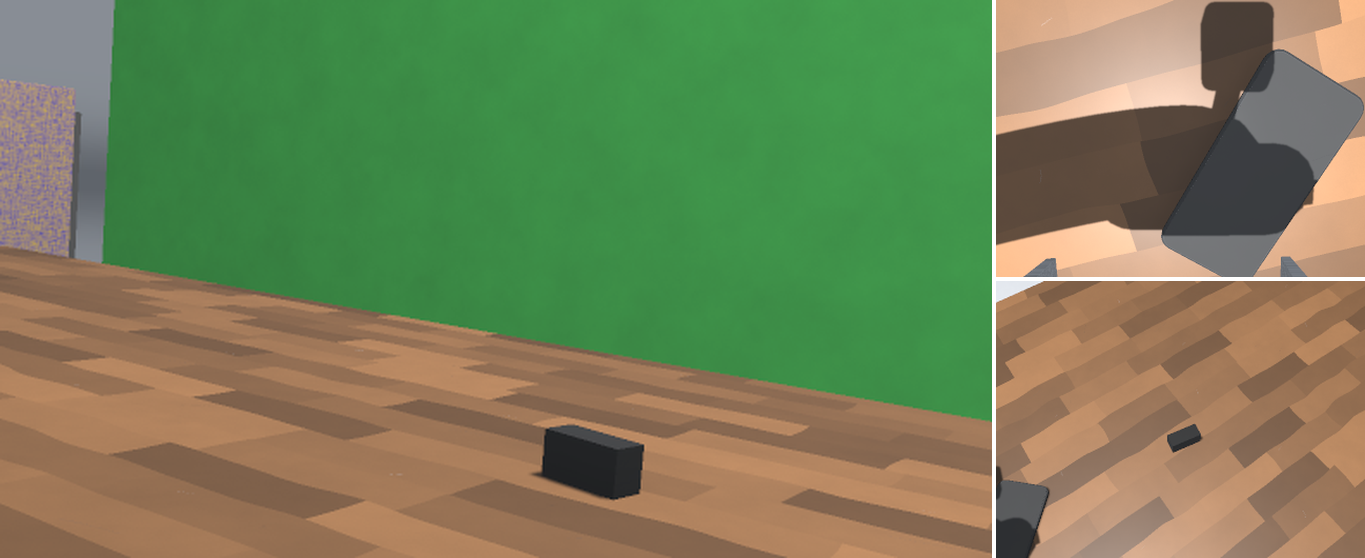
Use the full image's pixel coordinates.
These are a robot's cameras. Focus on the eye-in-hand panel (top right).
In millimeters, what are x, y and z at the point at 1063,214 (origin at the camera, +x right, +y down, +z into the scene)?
(-79, 52, 210)

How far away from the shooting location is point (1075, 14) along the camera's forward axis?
19.6cm

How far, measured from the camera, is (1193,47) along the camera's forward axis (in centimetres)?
19.4

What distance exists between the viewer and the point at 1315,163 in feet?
0.617

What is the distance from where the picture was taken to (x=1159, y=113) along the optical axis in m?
0.199

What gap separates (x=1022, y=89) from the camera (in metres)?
0.203

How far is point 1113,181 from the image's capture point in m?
0.206

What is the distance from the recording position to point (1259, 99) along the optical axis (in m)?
0.186

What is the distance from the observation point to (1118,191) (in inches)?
8.11

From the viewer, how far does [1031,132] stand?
0.205 m

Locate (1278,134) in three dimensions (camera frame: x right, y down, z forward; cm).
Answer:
(6.1, -0.2, 18.8)
